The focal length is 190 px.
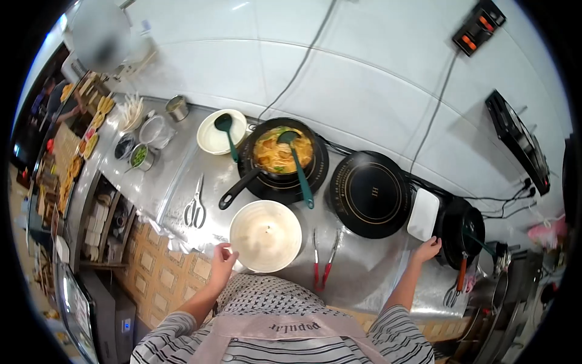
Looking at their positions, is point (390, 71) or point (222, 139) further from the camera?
point (222, 139)

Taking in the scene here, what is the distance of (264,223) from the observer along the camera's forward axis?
62.4cm

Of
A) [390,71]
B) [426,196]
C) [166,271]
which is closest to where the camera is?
[390,71]

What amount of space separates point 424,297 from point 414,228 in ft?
1.10

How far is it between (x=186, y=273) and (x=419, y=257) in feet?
5.32

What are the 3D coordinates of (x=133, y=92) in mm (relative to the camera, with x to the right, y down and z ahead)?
(-1047, -576, 761)

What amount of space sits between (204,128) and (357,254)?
2.598 feet

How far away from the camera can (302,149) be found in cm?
61.5

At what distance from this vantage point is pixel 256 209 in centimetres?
59.5

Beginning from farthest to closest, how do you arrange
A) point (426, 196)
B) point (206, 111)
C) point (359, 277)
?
point (206, 111)
point (426, 196)
point (359, 277)

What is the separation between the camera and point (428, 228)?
24.44 inches

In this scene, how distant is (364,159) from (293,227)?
0.36 m

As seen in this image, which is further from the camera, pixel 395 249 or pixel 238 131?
pixel 238 131

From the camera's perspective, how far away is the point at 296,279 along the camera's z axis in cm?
58.2

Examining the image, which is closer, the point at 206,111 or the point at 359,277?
the point at 359,277

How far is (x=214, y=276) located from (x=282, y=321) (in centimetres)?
22.7

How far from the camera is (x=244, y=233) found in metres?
0.60

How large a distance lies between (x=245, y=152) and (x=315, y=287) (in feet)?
1.79

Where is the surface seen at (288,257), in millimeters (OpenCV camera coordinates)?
(-18, 238, 554)

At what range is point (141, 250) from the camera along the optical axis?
4.150 ft

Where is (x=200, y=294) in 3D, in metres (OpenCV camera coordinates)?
(-0.217, 0.262, 0.333)

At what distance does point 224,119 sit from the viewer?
74.5 cm

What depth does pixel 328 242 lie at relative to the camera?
0.63m
